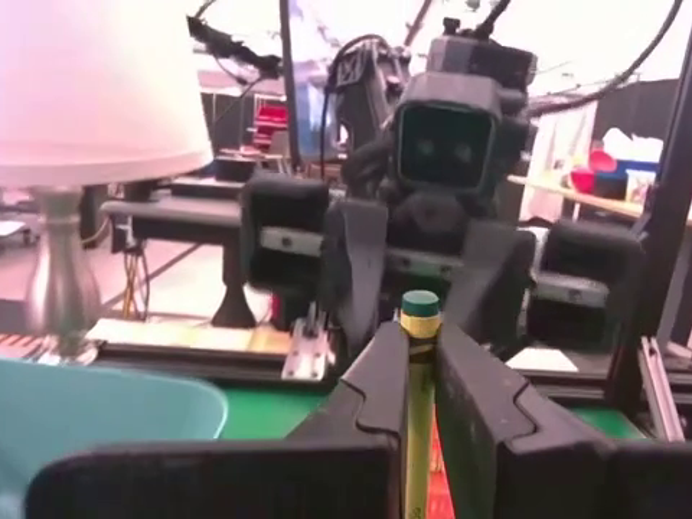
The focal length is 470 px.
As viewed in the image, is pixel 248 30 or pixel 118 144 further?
pixel 248 30

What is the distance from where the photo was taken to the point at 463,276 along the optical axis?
184 millimetres

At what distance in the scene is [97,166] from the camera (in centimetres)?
32.7

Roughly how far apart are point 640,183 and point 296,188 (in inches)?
90.93

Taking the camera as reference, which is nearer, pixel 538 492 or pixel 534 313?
pixel 538 492

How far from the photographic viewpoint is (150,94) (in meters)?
0.353

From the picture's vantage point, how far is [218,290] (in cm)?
324.3

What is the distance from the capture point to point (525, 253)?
191mm

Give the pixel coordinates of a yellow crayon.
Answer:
[417, 378]

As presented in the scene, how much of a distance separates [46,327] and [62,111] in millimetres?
215

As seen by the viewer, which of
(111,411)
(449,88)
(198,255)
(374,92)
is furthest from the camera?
(198,255)

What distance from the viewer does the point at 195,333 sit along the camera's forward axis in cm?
69.8

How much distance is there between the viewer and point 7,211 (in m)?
4.219

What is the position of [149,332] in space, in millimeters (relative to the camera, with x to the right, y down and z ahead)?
(-279, 104, 683)

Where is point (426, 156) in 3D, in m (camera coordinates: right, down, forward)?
(0.038, -0.049, 0.220)

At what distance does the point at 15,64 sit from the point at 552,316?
13.63 inches

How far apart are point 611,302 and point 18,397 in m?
0.416

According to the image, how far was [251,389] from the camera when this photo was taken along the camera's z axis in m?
0.574
